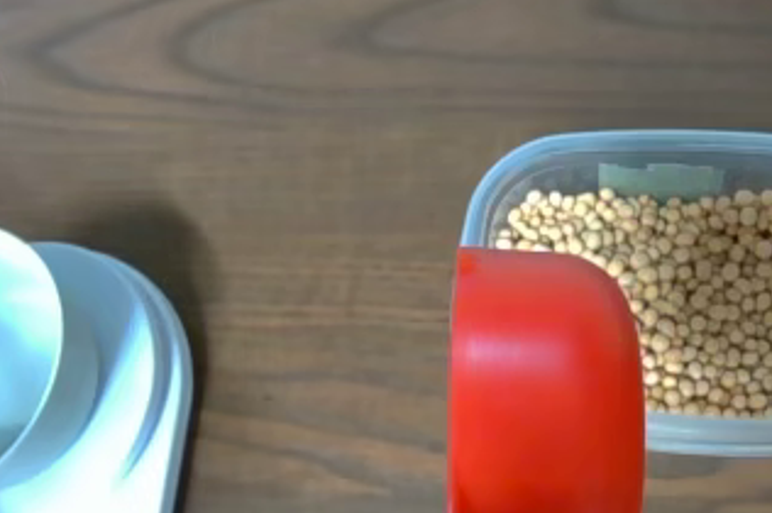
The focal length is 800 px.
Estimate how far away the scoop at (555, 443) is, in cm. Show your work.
Physical span ≈ 2.7 cm
Edges: (450, 440), (643, 446)
Span in pixels = √((643 - 450)² + (446 - 440)²) = 193 px
Distance = focal length · physical span / span in pixels = 800 · 2.7 / 193 = 11.2 cm
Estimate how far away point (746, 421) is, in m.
0.269
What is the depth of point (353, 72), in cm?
42.5
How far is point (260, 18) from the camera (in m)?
0.447
